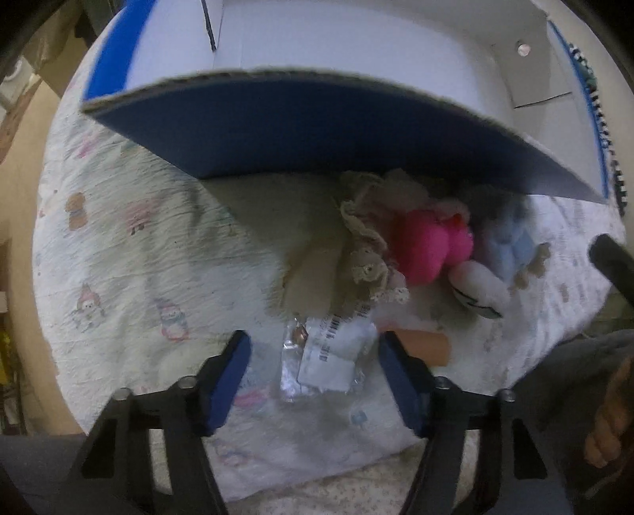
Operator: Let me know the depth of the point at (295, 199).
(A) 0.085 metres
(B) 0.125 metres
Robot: B
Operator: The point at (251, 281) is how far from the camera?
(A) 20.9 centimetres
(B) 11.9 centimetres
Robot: B
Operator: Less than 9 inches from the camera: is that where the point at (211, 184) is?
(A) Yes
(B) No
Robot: A
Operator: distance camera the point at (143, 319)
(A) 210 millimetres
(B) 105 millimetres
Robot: B
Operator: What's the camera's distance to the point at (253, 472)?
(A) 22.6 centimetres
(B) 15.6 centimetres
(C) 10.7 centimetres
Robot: C
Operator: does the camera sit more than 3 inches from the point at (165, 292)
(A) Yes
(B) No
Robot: A
